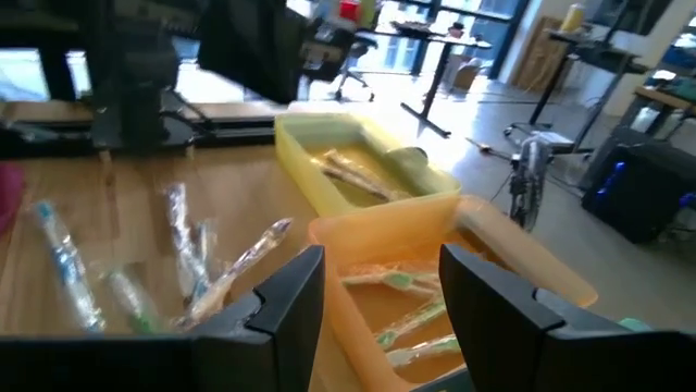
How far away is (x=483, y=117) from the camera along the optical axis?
3798 millimetres

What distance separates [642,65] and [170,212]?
351.2 cm

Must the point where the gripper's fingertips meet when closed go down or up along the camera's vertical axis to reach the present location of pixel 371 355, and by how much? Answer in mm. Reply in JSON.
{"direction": "down", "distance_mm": 103}

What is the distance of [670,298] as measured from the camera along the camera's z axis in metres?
1.886

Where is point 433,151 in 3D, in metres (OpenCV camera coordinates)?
(0.618, -0.343, 2.786)

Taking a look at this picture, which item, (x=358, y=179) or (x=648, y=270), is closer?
(x=358, y=179)

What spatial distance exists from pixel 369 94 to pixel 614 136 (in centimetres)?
212.5

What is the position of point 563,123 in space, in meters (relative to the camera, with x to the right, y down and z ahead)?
(2.270, -0.779, 3.806)

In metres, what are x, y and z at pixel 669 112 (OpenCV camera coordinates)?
(2.244, -0.589, 2.491)

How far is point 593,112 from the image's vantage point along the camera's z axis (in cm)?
307.7

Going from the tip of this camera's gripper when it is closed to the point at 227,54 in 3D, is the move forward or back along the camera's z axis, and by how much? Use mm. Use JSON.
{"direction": "forward", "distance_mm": 134}

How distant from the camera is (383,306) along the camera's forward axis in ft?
1.187

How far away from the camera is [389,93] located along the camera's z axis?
375.6 centimetres

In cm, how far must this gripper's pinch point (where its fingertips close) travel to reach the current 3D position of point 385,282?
28.0

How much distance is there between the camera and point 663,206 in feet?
7.322

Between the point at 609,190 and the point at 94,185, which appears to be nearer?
the point at 94,185

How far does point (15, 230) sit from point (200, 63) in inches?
10.90

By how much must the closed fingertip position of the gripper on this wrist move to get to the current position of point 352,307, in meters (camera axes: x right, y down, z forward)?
(-0.012, 0.069, 0.167)

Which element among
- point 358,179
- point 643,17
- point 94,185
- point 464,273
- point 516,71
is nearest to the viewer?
point 464,273

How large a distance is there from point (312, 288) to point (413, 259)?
14.27 inches

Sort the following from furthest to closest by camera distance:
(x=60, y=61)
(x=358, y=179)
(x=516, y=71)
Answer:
(x=516, y=71), (x=60, y=61), (x=358, y=179)

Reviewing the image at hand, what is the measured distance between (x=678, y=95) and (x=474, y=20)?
9.114ft

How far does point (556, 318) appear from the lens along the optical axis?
2.40 inches

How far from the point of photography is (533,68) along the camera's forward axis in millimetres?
5060

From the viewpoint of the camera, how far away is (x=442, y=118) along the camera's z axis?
347.5 centimetres

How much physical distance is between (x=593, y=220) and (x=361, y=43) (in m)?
2.399
